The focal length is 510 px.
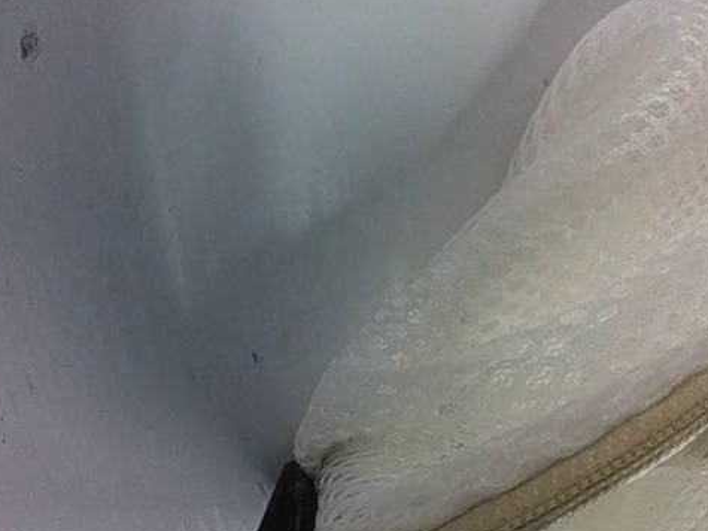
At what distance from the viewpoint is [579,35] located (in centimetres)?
8.9

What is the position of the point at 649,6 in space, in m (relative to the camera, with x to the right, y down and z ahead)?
(0.066, -0.054, 0.088)

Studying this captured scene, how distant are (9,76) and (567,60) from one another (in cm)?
10.2

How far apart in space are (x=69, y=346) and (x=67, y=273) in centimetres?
1.4

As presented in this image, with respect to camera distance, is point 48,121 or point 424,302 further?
point 424,302

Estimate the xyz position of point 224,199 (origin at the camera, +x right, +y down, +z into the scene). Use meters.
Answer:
(-0.021, -0.011, 0.080)

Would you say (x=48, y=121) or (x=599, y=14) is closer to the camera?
(x=48, y=121)

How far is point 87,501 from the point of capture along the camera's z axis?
0.291 feet

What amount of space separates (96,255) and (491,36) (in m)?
0.080

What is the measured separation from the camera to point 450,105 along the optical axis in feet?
0.283

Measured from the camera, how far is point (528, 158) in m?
0.093

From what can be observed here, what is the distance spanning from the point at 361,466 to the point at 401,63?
2.69 inches

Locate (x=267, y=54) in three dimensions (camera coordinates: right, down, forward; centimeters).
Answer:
(-1.4, -3.4, 7.6)

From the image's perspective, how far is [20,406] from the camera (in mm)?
80

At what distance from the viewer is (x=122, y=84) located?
0.071 metres

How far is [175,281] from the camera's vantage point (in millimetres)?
82

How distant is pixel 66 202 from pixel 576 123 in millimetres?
95

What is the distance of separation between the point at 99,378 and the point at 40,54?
57 mm

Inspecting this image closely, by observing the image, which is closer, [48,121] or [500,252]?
[48,121]

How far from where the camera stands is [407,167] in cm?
8.7

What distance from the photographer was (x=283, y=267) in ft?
0.282
